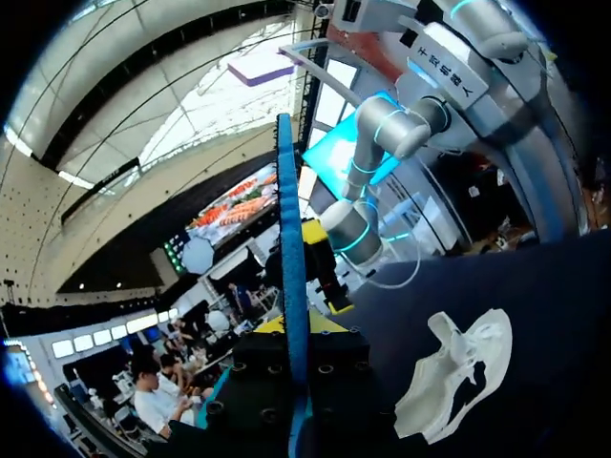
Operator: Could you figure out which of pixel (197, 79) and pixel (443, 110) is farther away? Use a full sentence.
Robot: Of the pair pixel (197, 79) and pixel (443, 110), the one farther out is pixel (197, 79).
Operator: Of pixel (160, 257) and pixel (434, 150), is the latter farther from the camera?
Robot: No
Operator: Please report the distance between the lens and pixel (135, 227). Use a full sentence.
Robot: Pixel (135, 227) appears at a camera distance of 15.0 feet.
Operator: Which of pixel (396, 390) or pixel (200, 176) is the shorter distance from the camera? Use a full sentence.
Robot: Between pixel (200, 176) and pixel (396, 390), the nearer to the camera turns out to be pixel (396, 390).
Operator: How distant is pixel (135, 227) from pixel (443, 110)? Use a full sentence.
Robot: The actual distance between pixel (443, 110) and pixel (135, 227) is close to 22.8 feet.
